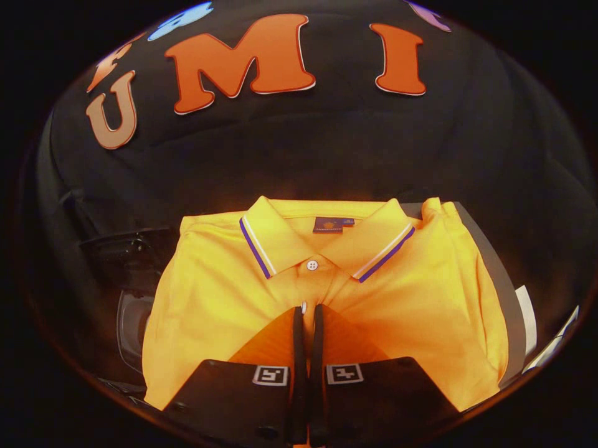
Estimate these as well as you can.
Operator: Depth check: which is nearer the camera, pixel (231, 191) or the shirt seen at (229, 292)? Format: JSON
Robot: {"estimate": "shirt seen at (229, 292)"}
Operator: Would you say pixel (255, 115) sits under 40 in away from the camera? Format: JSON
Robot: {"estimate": true}
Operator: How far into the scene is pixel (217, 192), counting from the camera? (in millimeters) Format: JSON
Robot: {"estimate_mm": 676}
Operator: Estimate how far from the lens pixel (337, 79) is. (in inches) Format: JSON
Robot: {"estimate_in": 15.4}
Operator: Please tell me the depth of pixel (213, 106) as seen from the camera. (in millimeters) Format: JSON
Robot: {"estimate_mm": 441}
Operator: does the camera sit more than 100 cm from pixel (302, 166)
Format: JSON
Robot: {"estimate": false}
